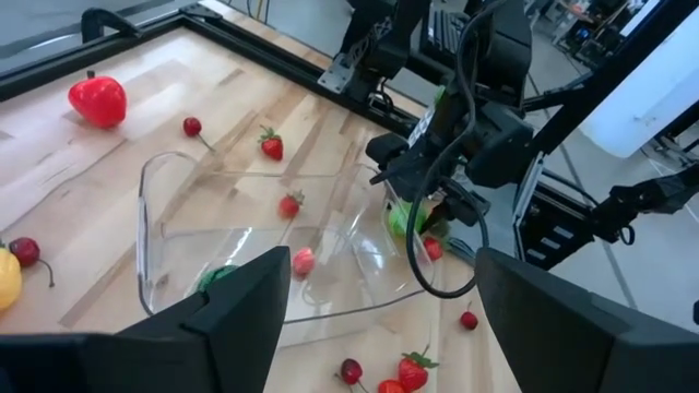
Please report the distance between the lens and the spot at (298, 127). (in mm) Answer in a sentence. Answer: From the lens, the spot at (298, 127) is about 602 mm away.
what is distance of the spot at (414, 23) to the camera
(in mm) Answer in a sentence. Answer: The camera sees the spot at (414, 23) at a depth of 590 mm.
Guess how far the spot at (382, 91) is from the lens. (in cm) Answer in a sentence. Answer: The estimated depth of the spot at (382, 91) from the camera is 70.1 cm.
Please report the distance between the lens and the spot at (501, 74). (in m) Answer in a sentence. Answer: From the lens, the spot at (501, 74) is about 0.372 m away.
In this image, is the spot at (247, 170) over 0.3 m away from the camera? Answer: Yes
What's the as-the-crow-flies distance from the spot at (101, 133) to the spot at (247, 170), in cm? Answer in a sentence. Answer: The distance from the spot at (101, 133) to the spot at (247, 170) is 17.9 cm.
